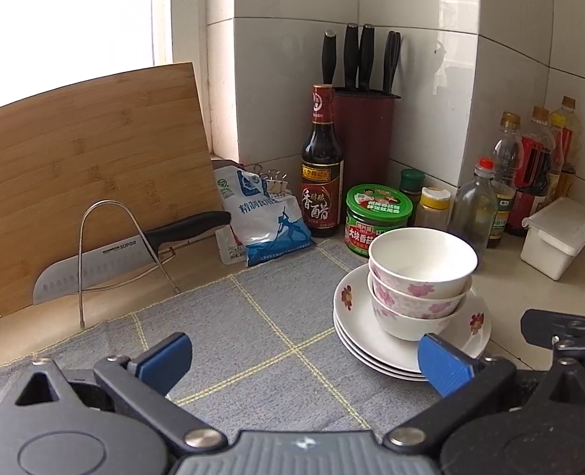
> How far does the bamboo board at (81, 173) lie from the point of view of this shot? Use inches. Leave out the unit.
14.7
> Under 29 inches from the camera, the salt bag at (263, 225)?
Yes.
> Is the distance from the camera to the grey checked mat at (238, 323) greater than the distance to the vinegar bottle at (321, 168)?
No.
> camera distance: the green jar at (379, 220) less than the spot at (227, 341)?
No.
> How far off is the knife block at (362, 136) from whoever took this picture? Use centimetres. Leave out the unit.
54.0
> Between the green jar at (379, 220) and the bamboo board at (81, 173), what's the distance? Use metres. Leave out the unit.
0.409
